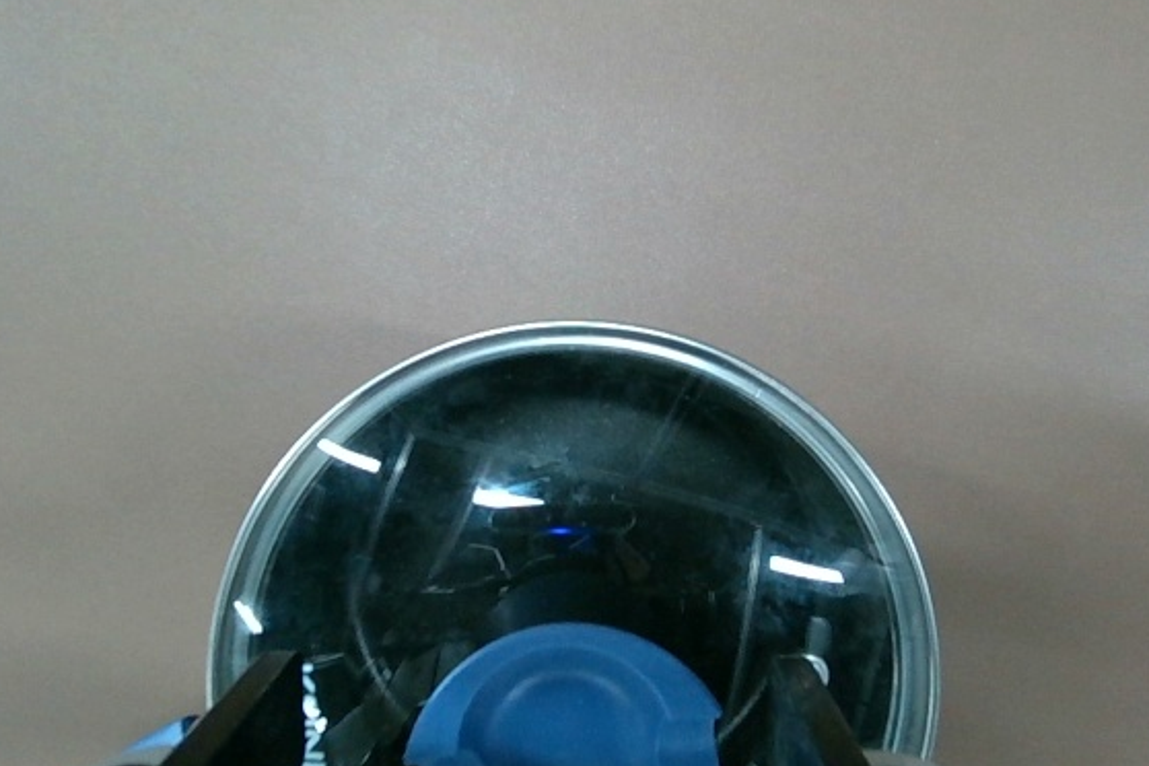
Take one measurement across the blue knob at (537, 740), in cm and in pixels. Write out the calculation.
Physical span ≈ 5.3 cm
Edge pixels: (412, 740), (713, 740)
Span in pixels = 713 − 412 = 301 px
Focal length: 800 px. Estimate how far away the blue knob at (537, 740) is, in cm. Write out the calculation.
Distance from the camera = focal length × physical span ÷ span in pixels = 800 × 5.3 ÷ 301 = 14.1 cm
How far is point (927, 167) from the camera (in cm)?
26.9
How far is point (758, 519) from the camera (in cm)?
20.4
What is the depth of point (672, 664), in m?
0.148
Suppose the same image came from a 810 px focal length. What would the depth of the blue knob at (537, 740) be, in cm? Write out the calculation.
Distance from the camera = focal length × physical span ÷ span in pixels = 810 × 5.3 ÷ 301 = 14.3 cm
